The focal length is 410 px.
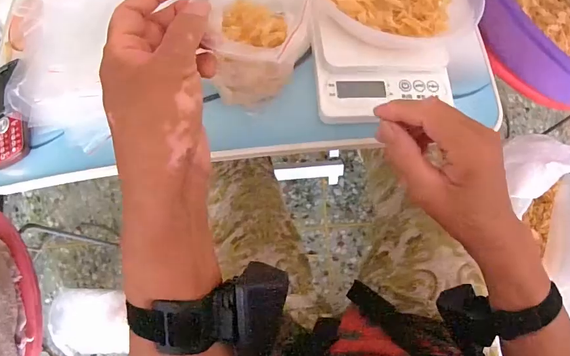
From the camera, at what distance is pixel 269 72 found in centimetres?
32.7

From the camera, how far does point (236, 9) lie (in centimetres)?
31.6

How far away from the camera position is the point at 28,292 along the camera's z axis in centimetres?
41.4

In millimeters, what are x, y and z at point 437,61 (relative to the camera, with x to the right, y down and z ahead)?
(153, -122, 381)

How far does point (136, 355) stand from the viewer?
23.9 cm

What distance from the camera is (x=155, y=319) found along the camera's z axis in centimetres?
22.4

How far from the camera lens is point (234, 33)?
313 millimetres

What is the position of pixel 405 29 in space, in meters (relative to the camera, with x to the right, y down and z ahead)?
(0.108, -0.140, 0.347)

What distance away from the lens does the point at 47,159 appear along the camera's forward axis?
1.192 feet

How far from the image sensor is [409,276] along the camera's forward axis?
47.7cm

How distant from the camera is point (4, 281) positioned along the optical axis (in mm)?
362

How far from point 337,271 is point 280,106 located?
21.52 inches

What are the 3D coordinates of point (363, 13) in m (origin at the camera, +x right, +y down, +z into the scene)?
(0.069, -0.154, 0.349)
